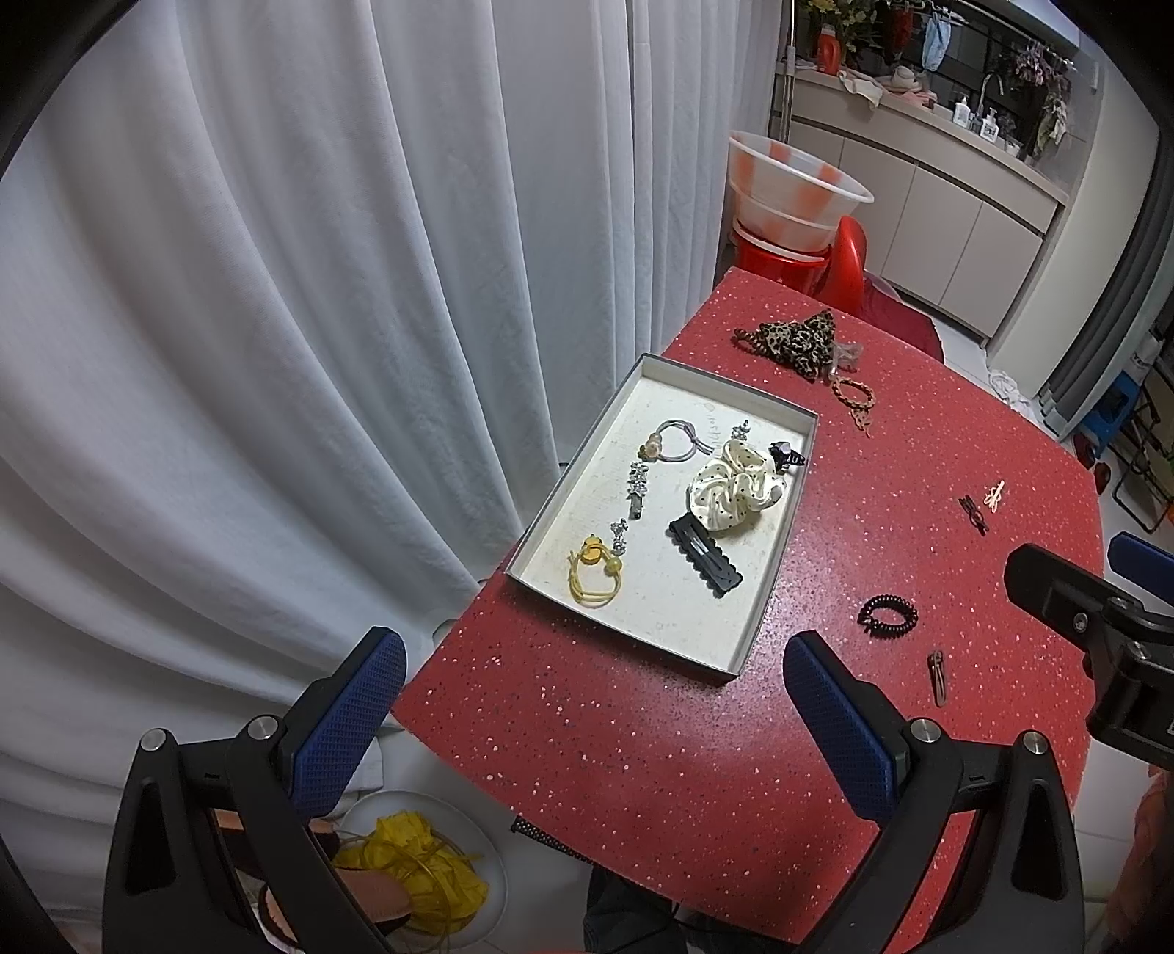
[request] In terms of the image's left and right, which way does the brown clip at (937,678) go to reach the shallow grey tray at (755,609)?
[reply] left
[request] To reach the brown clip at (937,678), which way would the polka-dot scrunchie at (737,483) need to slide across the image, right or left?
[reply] right
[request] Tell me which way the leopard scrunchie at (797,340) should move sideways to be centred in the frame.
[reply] left
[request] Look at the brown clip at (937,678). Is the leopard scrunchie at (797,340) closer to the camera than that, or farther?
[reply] farther
